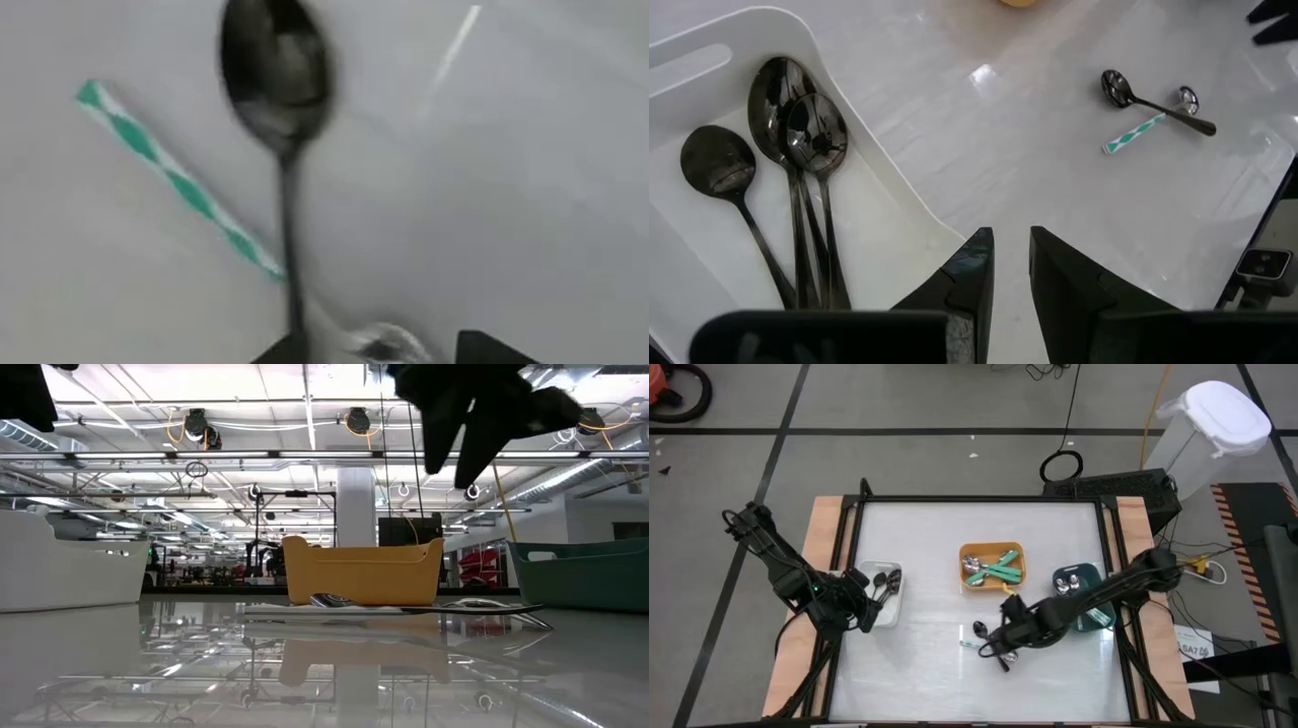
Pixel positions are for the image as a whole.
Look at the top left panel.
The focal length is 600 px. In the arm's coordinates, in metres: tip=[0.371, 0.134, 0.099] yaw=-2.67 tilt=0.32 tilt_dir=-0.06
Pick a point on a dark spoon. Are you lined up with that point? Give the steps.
Dark spoon: pixel (271, 35)
Where the gripper would land: (434, 250)
Error right in the image ≈ -0.053 m
Error up in the image ≈ 0.068 m
Image right, in the arm's axes = (cos(yaw), sin(yaw)) = (cos(-2.67), sin(-2.67)) = (-0.891, -0.454)
Image up, in the arm's axes = (-sin(yaw), cos(yaw)) = (0.454, -0.891)
Move = error right · image right + error up · image up = -0.053 · (-0.891, -0.454) + 0.068 · (0.454, -0.891) = (0.078, -0.037) m
New position = tip + move = (0.371, 0.134) + (0.078, -0.037) = (0.449, 0.097) m
Length of the move = √(0.078² + (-0.037)²) = 0.086 m
Lined up (within 0.02 m)? 0.086 ≥ 0.02, so no
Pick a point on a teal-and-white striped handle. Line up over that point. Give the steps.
Teal-and-white striped handle: pixel (177, 177)
Where the gripper would land: (434, 250)
Error right in the image ≈ -0.093 m
Error up in the image ≈ 0.022 m
Image right, in the arm's axes = (cos(yaw), sin(yaw)) = (cos(-2.67), sin(-2.67)) = (-0.891, -0.454)
Image up, in the arm's axes = (-sin(yaw), cos(yaw)) = (0.454, -0.891)
Move = error right · image right + error up · image up = -0.093 · (-0.891, -0.454) + 0.022 · (0.454, -0.891) = (0.093, 0.023) m
New position = tip + move = (0.371, 0.134) + (0.093, 0.023) = (0.464, 0.157) m
Length of the move = √(0.093² + 0.023²) = 0.096 m
Lined up to begin with (within 0.02 m)? 0.096 ≥ 0.02, so no
